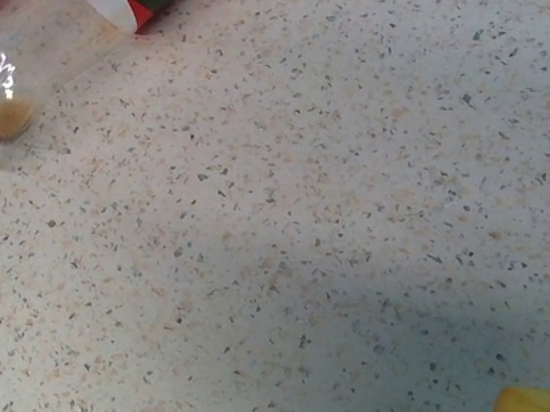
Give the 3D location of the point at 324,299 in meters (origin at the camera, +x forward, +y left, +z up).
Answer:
(0.190, -0.018, -0.034)

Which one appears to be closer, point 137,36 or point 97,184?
point 97,184

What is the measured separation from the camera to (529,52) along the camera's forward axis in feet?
0.718

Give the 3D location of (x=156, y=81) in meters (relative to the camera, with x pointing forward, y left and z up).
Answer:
(0.245, 0.057, 0.059)

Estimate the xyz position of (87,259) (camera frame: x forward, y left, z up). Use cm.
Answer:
(21.2, 7.9, -2.3)

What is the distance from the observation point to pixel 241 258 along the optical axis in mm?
202

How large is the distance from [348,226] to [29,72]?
0.156 m

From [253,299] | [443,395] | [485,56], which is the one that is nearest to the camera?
[443,395]

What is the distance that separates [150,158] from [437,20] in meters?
0.138

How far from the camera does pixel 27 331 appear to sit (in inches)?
7.98

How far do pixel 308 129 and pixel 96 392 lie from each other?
0.134 meters

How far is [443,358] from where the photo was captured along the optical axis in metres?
0.177

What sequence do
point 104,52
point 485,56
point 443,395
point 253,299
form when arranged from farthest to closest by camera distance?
point 104,52 > point 485,56 > point 253,299 > point 443,395

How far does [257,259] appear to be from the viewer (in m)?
0.201

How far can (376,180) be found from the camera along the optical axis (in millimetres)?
207

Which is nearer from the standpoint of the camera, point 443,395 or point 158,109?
point 443,395

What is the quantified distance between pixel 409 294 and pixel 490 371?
0.114 ft

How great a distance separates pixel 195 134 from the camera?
22.9cm

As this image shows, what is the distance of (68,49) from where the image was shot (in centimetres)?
23.2

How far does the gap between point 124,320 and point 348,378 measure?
0.088 metres

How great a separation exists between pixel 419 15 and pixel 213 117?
10.0 cm

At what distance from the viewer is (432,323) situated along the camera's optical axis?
18.2cm

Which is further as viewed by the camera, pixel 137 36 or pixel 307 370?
pixel 137 36
